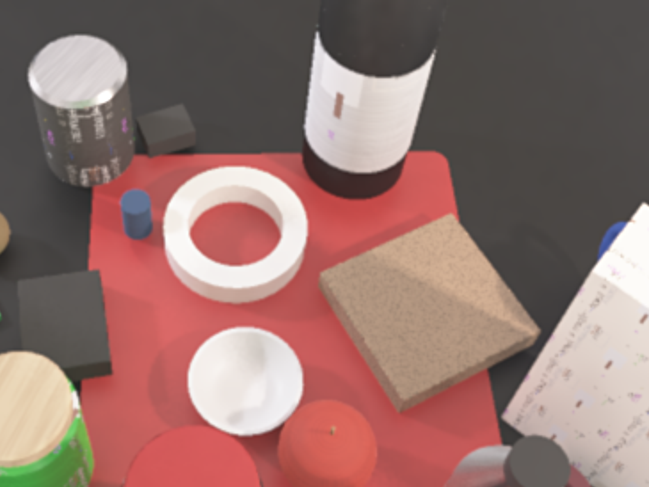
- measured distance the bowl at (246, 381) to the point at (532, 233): 27.3 cm
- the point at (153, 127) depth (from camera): 83.5 cm
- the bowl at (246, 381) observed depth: 74.2 cm
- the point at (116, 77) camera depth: 74.5 cm
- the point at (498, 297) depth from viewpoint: 77.7 cm
